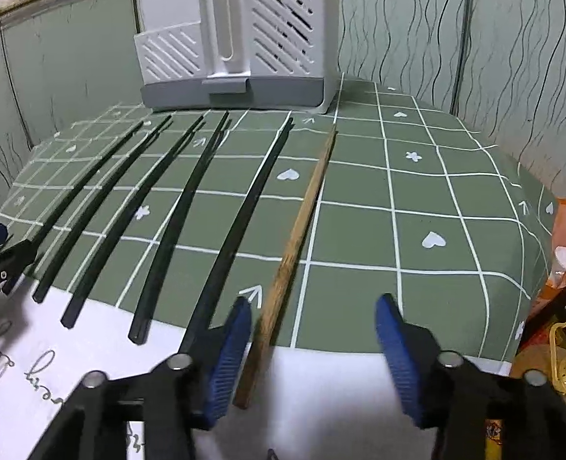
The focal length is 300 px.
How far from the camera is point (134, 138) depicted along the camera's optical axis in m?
0.297

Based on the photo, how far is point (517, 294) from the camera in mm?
141

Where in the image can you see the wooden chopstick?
[300, 231]

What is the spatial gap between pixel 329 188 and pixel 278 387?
135 mm

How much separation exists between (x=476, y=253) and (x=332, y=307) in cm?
9.4

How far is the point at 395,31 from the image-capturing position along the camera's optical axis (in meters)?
0.481

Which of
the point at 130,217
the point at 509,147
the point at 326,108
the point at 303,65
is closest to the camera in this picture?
the point at 130,217

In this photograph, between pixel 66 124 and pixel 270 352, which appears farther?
pixel 66 124

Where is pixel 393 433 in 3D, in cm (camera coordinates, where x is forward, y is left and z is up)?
(9.3, -4.1, -8.0)

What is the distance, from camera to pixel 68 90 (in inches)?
23.96

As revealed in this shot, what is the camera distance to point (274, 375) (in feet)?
0.381

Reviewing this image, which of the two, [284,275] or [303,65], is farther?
[303,65]

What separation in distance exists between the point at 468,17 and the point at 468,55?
80 mm

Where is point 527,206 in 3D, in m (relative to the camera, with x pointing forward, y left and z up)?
(0.190, -0.200, 0.020)

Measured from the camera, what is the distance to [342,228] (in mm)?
176

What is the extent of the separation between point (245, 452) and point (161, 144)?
26.9 centimetres

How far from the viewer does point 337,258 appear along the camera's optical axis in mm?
161

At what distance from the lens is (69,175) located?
0.842ft
